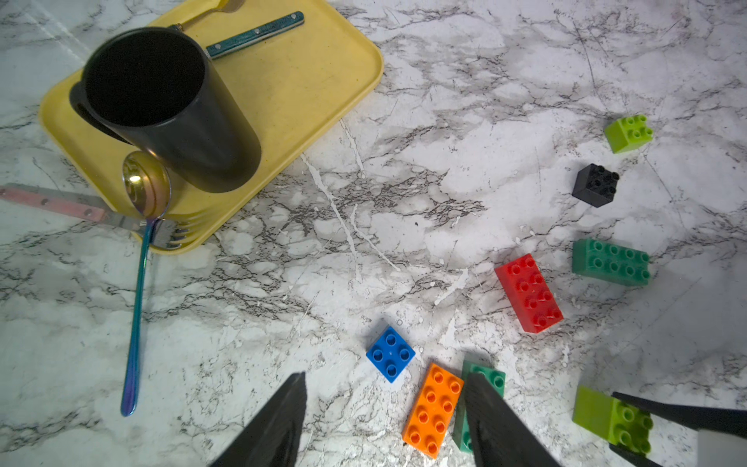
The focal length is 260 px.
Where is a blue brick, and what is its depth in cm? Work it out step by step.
Location: (390, 354)
Edge pixels: (377, 368), (404, 340)
Span in pixels = √((404 − 377)² + (368 − 340)²) = 39 px
Physical span ≈ 3.1 cm
Depth = focal length × physical span ÷ span in pixels = 260 × 3.1 ÷ 39 = 20.7 cm
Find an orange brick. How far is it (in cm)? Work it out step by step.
Location: (424, 433)
Edge pixels: (415, 403), (451, 418)
Span in pixels = √((451 − 415)² + (418 − 403)²) = 39 px
Physical span ≈ 3.2 cm
Depth = focal length × physical span ÷ span in pixels = 260 × 3.2 ÷ 39 = 21.3 cm
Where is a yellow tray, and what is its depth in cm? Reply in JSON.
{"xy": [297, 80], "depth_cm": 28.4}
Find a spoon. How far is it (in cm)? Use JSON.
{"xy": [144, 172], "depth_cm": 21.9}
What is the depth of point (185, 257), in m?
0.241
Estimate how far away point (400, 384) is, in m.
0.232
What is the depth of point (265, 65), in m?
0.285
